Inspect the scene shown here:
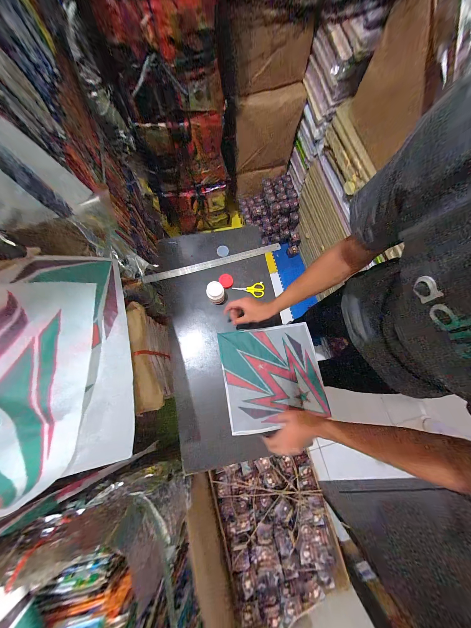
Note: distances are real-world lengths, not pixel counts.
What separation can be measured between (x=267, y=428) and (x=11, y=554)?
21.88 inches

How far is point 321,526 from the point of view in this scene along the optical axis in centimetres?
82.1

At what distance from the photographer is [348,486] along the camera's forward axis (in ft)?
3.782

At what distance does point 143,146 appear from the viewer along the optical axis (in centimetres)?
98.1

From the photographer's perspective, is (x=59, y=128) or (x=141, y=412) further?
(x=141, y=412)

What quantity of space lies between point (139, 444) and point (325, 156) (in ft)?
4.759

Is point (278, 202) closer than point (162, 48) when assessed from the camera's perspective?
No

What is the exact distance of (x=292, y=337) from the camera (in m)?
0.683

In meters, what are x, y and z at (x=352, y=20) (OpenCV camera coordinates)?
(0.416, -1.037, 0.710)

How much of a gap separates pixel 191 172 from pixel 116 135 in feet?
1.263

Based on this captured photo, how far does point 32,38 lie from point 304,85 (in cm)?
118.0

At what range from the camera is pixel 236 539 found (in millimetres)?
767

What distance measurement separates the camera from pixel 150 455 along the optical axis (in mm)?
637

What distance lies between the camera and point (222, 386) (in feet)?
2.191

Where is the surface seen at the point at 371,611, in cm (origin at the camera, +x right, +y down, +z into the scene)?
(51.6, 112.7, 76.1)

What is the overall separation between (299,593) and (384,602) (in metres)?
0.377

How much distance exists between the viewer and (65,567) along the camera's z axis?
0.303 metres

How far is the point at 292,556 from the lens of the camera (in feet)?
2.476

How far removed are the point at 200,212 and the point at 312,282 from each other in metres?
1.182

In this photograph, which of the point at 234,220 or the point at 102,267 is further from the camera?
the point at 234,220

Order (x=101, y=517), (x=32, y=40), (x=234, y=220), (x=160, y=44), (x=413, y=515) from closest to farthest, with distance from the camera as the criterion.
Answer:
(x=101, y=517) < (x=32, y=40) < (x=160, y=44) < (x=413, y=515) < (x=234, y=220)

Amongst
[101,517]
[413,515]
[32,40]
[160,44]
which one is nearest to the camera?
[101,517]

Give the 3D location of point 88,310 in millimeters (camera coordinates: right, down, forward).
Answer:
(-282, -7, 385)
